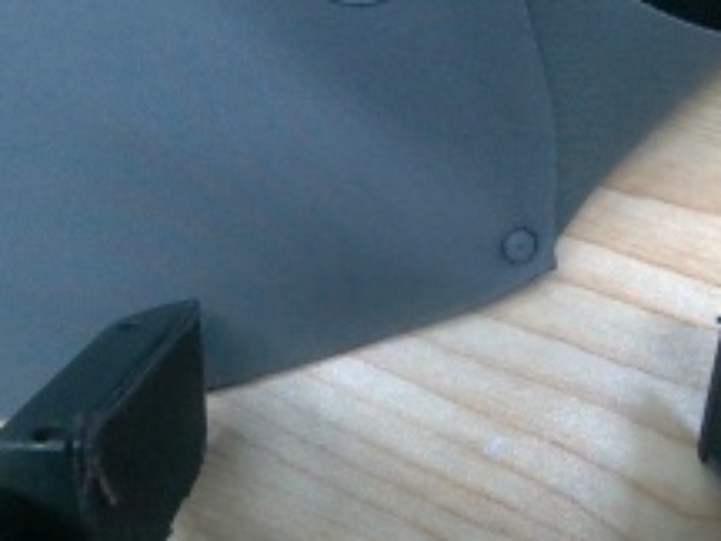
Operator: I need to know if pixel (499, 25) is closer than 200 millimetres to the camera. Reply YES or NO.
Robot: YES.
Operator: Can you tell how far pixel (332, 365) is from the camera? Roughly is fine. Tell me briefly.
Robot: Maybe 114 millimetres.
Operator: Estimate depth: pixel (158, 262). Roughly is fine. Tell me briefly.
Robot: Maybe 110 millimetres.
Operator: What depth does the camera see pixel (161, 469) at? Roughly is fine. Tell me briefly.
Robot: It's about 79 millimetres away.
Operator: Camera distance of pixel (31, 218)? Roughly is fine. Tell me briefly.
Robot: Maybe 108 millimetres.
